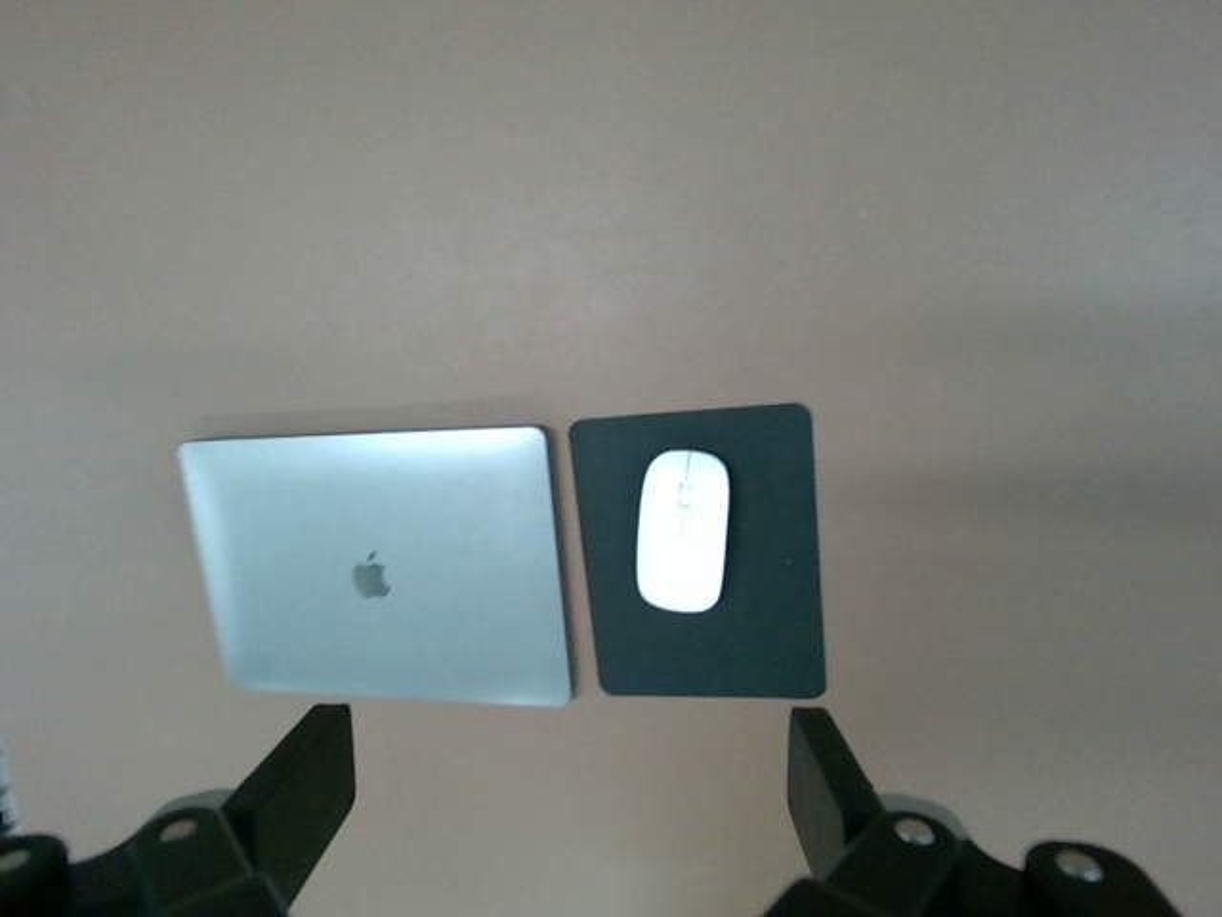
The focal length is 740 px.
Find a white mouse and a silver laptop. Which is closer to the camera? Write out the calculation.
White mouse: at (684, 491), depth ~ 49.4 cm
Silver laptop: at (384, 564), depth ~ 55.9 cm
Depths: 49.4 < 55.9
Closer to the camera: white mouse
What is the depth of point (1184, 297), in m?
0.420
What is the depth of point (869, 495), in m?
0.483
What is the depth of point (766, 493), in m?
0.496
